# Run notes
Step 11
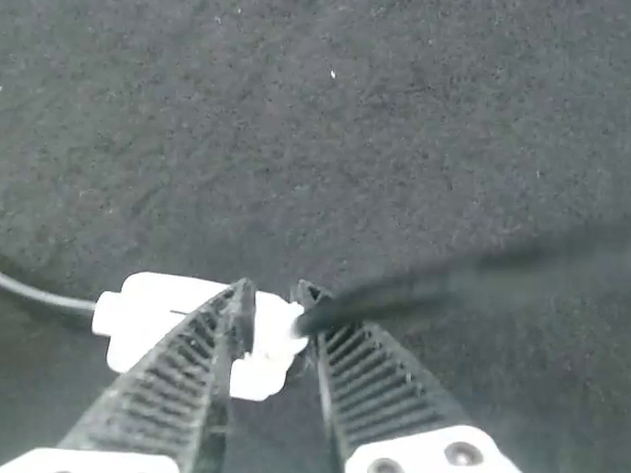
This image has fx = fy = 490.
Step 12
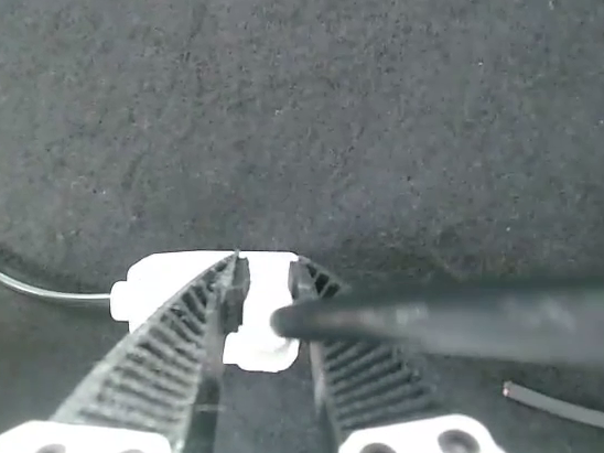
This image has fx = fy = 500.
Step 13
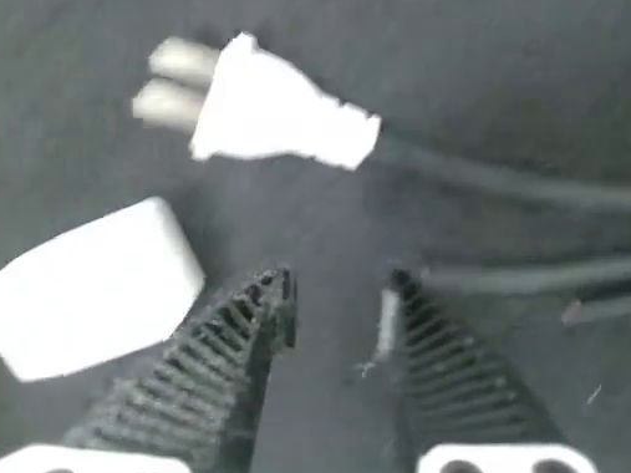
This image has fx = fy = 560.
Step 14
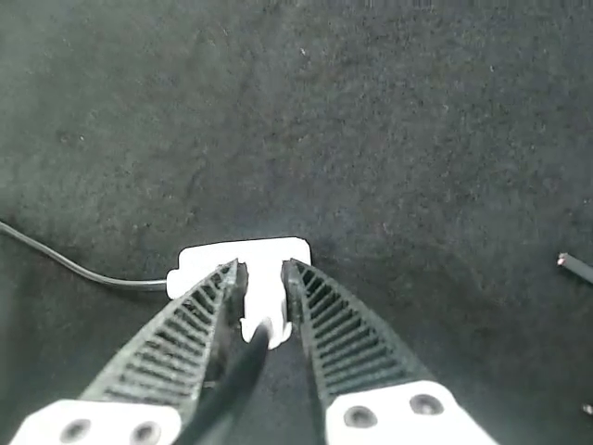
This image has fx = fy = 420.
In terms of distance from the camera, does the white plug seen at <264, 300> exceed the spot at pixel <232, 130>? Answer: No.
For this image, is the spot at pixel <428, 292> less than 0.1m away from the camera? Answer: No.
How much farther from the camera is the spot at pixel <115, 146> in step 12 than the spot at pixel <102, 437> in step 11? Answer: 0.081m.
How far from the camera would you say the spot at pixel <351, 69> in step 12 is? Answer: Around 0.151m.
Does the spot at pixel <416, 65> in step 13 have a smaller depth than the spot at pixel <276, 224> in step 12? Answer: Yes.
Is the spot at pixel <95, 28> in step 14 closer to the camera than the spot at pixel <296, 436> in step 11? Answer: No.
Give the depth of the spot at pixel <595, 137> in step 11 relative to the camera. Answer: Around 0.175m.
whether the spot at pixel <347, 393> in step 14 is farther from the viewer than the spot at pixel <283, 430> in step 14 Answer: No.
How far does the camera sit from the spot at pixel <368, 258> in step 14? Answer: Around 0.179m.
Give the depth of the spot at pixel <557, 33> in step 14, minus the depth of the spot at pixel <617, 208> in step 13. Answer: 0.037m.
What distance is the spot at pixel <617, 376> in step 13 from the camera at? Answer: Around 0.162m.
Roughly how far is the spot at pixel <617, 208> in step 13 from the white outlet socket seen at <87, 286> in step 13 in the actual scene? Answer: Around 0.147m.
